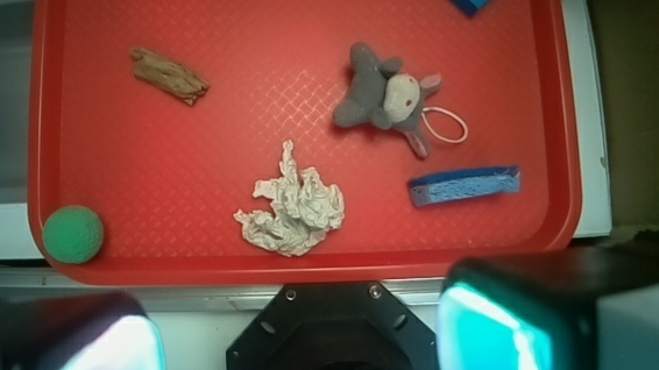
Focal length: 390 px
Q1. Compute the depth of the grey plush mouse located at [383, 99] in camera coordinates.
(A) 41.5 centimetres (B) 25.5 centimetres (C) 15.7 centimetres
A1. B

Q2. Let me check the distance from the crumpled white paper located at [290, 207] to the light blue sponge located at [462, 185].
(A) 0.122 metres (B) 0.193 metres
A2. A

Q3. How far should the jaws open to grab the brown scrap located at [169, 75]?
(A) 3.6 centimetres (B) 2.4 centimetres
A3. B

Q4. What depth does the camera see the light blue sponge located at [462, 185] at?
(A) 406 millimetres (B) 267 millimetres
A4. B

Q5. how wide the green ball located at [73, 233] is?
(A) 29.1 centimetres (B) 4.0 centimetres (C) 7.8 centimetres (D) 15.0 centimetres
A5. B

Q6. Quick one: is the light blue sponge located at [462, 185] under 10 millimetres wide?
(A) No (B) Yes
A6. A

